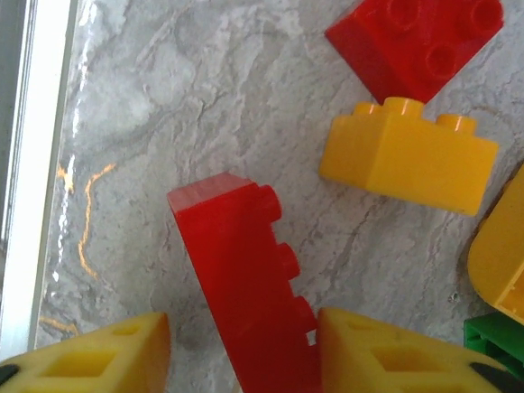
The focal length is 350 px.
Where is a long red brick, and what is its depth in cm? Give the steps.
Pixel: (239, 275)
Edge pixels: (212, 313), (291, 284)
Apparent size = √((291 - 212)² + (313 - 284)²) = 84 px
True size ≈ 2.0 cm
Distance from the camera = focal length × true size / apparent size = 350 × 2.0 / 84 = 8.3 cm
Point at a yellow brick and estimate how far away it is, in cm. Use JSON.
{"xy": [407, 153], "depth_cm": 8.6}
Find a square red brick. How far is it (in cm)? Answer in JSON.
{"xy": [415, 31], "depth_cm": 8.9}
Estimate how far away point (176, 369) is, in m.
0.116
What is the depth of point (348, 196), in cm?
11.6
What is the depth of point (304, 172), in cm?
11.2
